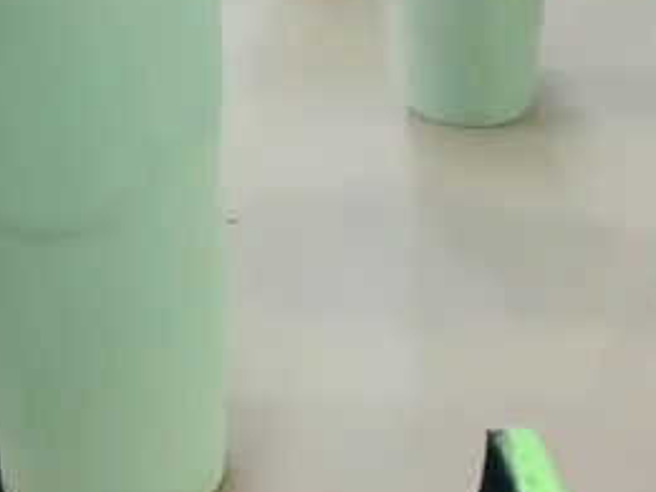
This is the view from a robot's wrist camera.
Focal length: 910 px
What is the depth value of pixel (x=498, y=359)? 30.7 centimeters.
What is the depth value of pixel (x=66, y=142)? 16.5 centimeters.
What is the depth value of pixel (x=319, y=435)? 28.1 centimeters.
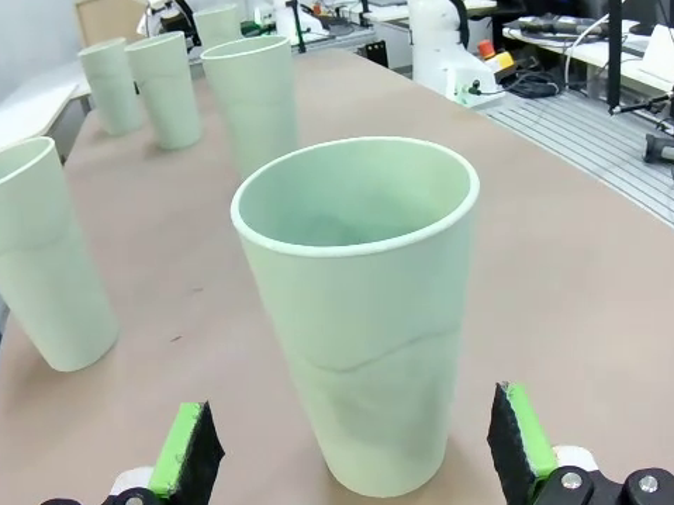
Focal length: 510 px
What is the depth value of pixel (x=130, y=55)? 62.3 centimeters.
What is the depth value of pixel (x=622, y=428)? 24.9 centimeters.
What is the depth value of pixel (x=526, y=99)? 110.8 centimeters.
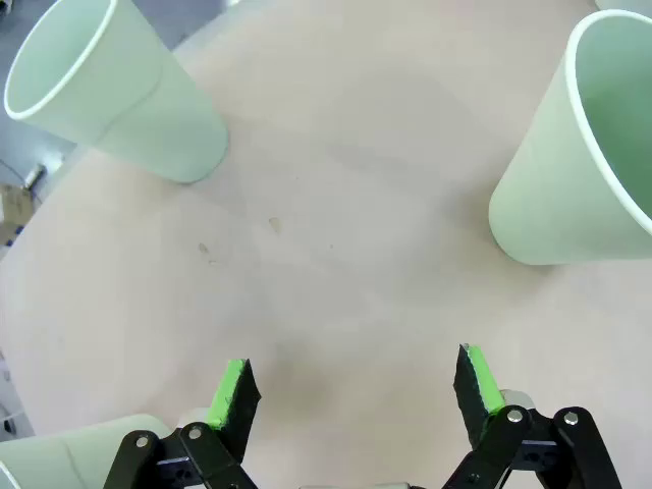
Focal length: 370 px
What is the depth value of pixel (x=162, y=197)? 28.8 centimeters.
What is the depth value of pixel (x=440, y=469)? 22.2 centimeters.
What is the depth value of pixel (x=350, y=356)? 24.4 centimeters.
